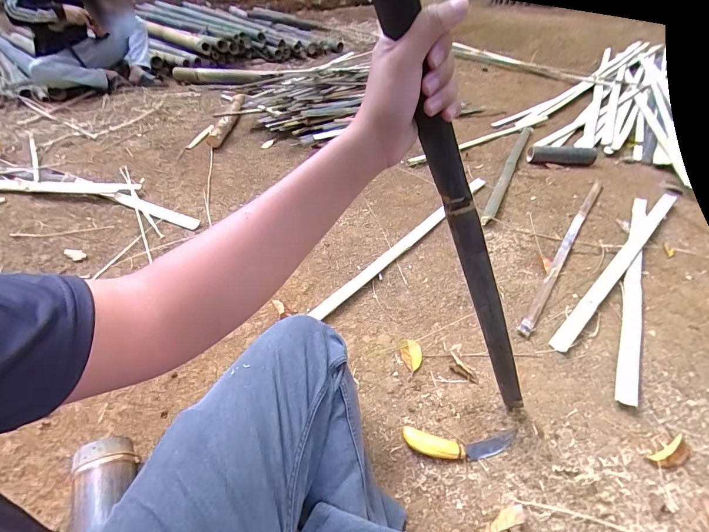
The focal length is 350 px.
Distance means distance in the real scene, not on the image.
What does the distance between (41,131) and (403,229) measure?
6.417ft

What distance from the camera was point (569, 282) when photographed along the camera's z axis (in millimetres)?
943

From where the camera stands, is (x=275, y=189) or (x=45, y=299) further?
(x=275, y=189)

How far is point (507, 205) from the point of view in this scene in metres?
1.197

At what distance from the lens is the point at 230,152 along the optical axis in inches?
60.03

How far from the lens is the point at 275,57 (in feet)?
8.137

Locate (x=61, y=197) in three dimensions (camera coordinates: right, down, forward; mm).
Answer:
(-1103, -258, 1310)

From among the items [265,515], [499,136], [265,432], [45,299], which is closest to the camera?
[45,299]

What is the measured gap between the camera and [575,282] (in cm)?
94.4

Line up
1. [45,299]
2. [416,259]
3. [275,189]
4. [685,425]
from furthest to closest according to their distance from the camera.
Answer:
[416,259] > [685,425] > [275,189] > [45,299]

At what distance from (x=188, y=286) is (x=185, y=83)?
235.4 cm

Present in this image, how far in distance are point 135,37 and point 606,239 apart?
2.720m

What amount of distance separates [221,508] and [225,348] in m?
0.467

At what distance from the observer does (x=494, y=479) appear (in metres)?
0.604

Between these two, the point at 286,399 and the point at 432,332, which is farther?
the point at 432,332

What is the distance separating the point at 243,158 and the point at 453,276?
3.365 feet

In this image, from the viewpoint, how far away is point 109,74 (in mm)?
2123

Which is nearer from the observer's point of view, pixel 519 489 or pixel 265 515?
pixel 265 515

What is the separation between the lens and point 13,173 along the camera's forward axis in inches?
54.98

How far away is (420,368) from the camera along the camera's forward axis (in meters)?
0.765

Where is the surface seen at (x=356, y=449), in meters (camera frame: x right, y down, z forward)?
(0.003, 0.273, 0.519)

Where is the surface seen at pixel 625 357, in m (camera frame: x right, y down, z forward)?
(0.602, 0.203, 0.772)

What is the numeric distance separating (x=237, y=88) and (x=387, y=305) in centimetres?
166.8
